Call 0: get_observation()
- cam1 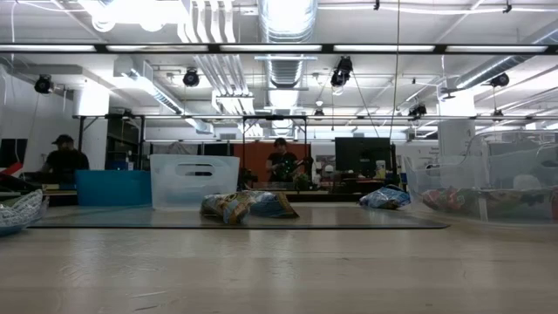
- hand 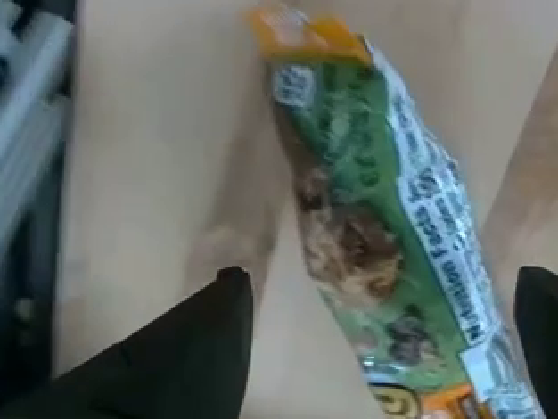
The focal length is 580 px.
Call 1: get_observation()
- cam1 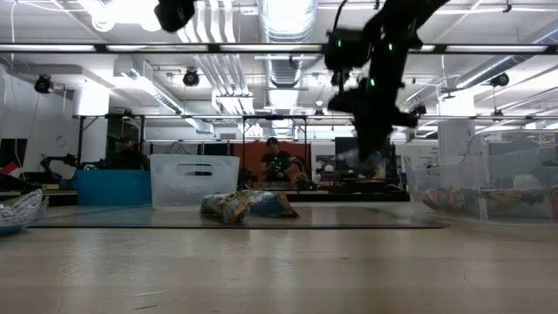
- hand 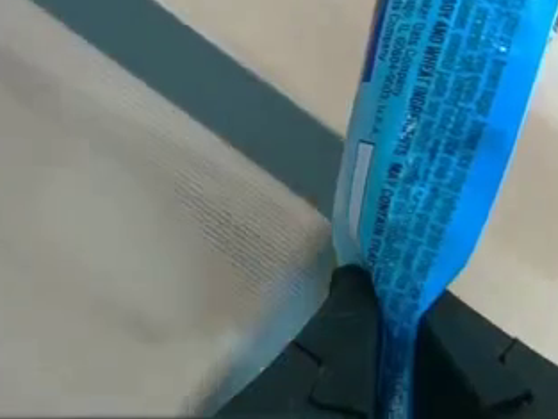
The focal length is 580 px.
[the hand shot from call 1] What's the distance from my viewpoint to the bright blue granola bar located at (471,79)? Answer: 83 mm.
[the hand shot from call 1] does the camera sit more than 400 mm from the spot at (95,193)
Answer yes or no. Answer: No.
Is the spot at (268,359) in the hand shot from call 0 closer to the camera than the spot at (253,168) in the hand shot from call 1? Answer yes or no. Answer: Yes.
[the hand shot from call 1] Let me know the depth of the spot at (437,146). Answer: 86 mm.
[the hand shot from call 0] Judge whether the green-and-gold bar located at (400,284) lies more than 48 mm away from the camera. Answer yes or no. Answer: Yes.
